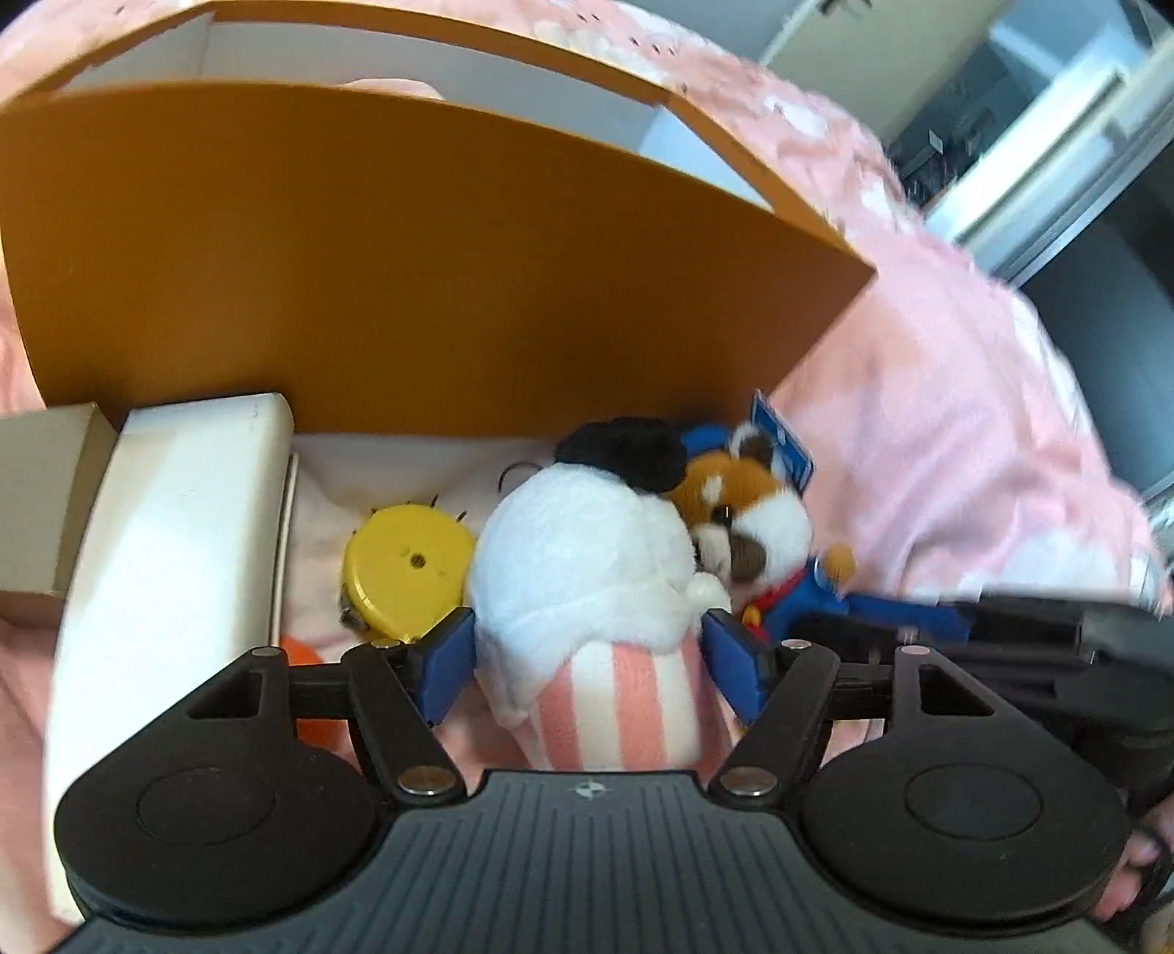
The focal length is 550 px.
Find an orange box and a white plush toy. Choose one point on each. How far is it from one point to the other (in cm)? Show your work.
Orange box: pixel (410, 272), depth ≈ 13.7 cm
White plush toy: pixel (587, 573), depth ≈ 14.0 cm
Gap in the image plane ≈ 9.5 cm
Depth gap = 14.0 - 13.7 = 0.3 cm
Straight-line distance = √(gap in the image plane² + depth gap²) = √(9.5² + 0.3²) = 9.5 cm
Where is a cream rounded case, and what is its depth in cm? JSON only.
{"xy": [168, 529], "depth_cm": 11.3}
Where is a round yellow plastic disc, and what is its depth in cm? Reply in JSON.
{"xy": [406, 569], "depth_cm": 16.2}
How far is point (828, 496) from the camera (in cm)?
25.1
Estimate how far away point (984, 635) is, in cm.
17.6
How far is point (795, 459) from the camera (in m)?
0.211
